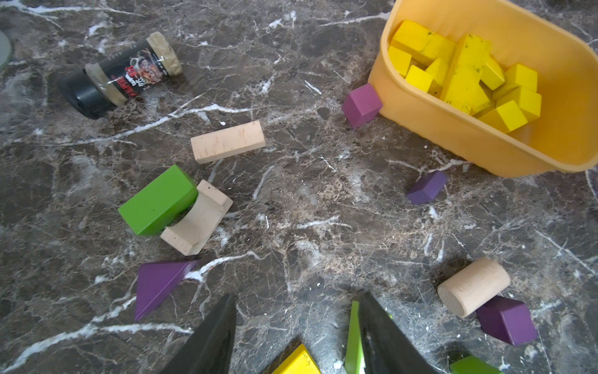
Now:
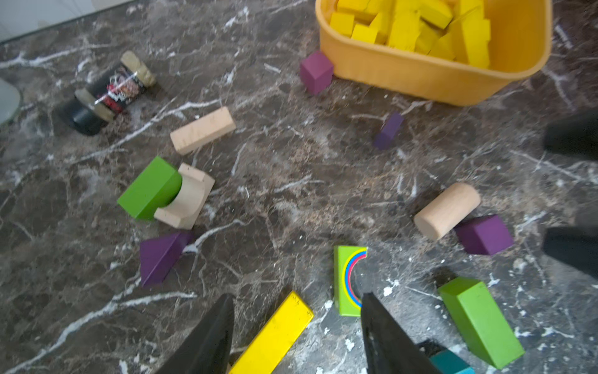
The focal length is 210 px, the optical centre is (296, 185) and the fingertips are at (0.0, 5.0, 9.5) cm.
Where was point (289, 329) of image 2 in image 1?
out of view
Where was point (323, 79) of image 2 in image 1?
[368, 115]
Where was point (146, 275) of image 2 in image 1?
[143, 307]
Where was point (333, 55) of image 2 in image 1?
[382, 92]
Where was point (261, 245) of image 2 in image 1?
[274, 286]
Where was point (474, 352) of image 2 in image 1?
out of view
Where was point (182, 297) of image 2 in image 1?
[177, 332]
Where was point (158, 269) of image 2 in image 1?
[156, 299]
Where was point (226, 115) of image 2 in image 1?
[258, 131]
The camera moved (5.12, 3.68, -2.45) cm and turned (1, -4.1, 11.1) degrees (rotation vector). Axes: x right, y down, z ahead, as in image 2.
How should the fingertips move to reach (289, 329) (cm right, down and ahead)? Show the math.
In image 1: out of view, so can't triangulate
Depth by eye ≈ 20.0 cm
Right of the camera ≈ -0.7 cm
Down from the camera ≈ 12.8 cm
From the fingertips = (right, down, depth) - fingertips = (-0.7, 12.8, 20.0) - (0.0, 5.0, 9.5) = (-0.7, 7.8, 10.5) cm
Between the fingers? no
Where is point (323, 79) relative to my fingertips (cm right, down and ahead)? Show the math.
In image 1: (368, 115)
Lens distortion: small
With the camera's turn undone = (368, 115) rotated by (-1, 4.1, -11.1) degrees = (370, 103)
Disparity in x = 370 - 323 = 47 px
Pixels from centre = 370 - 296 = 74 px
Depth = (focal length · move right - pixels from centre · move ahead) / disparity = (210 · 5.12 - 74 · (-2.45)) / 47 = (1075.2 - (-181.3)) / 47 = 1256.5 / 47 = 26.7 cm
Right of the camera ≈ 3.4 cm
Down from the camera ≈ -12.7 cm
From the fingertips = (right, down, depth) - fingertips = (3.4, -12.7, 26.7) - (0.0, 5.0, 9.5) = (3.4, -17.7, 17.2) cm
Between the fingers? no
